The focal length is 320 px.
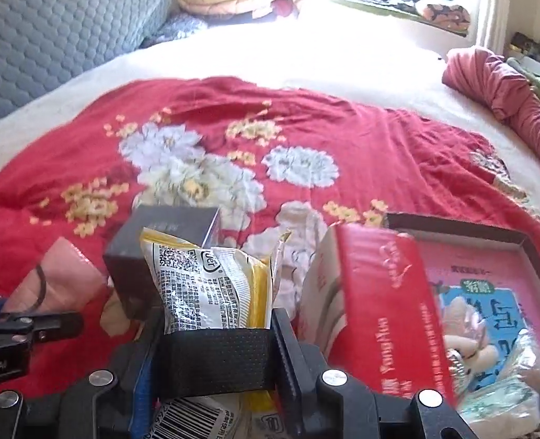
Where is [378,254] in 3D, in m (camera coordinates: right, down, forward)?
(0.069, 0.021, 0.194)

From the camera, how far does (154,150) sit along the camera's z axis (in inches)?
17.71

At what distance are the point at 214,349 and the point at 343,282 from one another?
0.10 meters

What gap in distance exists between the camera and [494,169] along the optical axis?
0.51 metres

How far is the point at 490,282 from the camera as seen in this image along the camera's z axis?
29.0 cm

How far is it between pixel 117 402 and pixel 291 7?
8.672 ft

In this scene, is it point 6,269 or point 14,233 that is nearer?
point 6,269

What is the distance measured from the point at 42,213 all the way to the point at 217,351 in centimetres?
34.9

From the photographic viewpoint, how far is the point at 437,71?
1200mm

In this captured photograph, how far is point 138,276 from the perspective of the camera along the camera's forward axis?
8.44 inches

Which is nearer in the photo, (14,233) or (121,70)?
(14,233)

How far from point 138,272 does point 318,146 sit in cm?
35.3

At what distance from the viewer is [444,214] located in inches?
14.65

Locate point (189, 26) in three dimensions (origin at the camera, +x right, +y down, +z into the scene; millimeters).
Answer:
(-357, -949, 1342)

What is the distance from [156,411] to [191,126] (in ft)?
1.61

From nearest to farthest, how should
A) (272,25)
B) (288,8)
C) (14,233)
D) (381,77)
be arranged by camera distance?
1. (14,233)
2. (381,77)
3. (272,25)
4. (288,8)

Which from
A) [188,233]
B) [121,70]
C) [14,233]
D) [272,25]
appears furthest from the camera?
[272,25]

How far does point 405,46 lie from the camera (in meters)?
1.68

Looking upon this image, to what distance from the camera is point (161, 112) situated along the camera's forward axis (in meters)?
0.54

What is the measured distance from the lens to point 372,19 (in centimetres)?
231.3

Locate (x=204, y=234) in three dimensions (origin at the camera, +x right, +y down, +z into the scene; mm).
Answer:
(-47, 11, 229)

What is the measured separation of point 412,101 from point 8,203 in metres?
0.88

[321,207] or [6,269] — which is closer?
[6,269]
